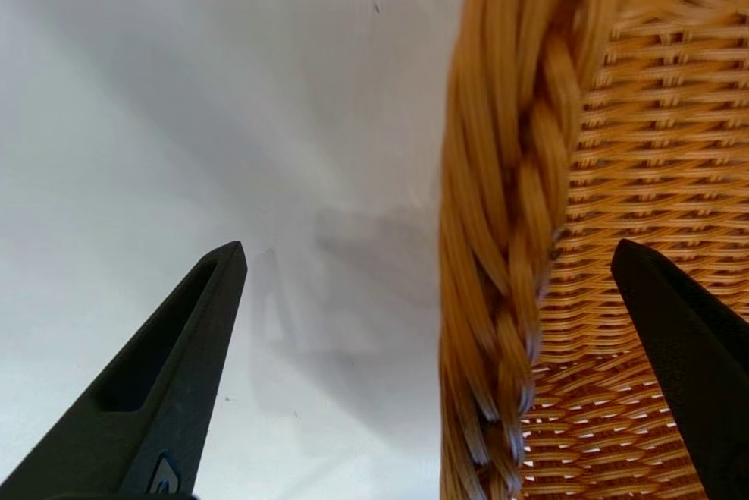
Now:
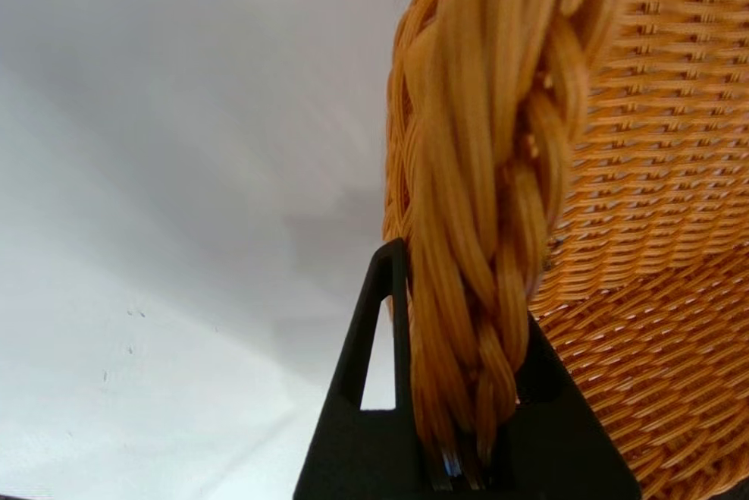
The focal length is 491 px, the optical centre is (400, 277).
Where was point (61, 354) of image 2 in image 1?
hidden
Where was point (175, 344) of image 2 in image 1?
[257, 435]
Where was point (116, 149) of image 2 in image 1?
[246, 244]
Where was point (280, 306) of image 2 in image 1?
[372, 410]
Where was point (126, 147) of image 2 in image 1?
[258, 243]
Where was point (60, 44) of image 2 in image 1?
[217, 139]
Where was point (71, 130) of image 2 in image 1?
[207, 222]
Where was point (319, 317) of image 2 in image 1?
[410, 426]
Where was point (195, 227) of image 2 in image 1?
[307, 326]
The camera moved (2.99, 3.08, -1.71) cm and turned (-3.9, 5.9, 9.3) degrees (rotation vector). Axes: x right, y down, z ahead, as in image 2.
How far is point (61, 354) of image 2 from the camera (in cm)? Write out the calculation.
Match in image 1: hidden, so can't triangulate
Estimated depth ≈ 19.2 cm
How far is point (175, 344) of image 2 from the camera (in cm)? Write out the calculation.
Match in image 1: (257, 435)
Lens distortion: small
Corrected for the turn = (257, 435) rotated by (3.9, -5.9, -9.3) degrees = (230, 429)
Shift in y = 429 − 344 = 85 px
Pixels from centre = 429 − 277 = 152 px
Depth = (focal length × move down − pixels from centre × move ahead) / shift = (491 × 3.08 − 152 × (-1.71)) / 85 = (1512.28 − (-259.92)) / 85 = 1772.2 / 85 = 20.8 cm
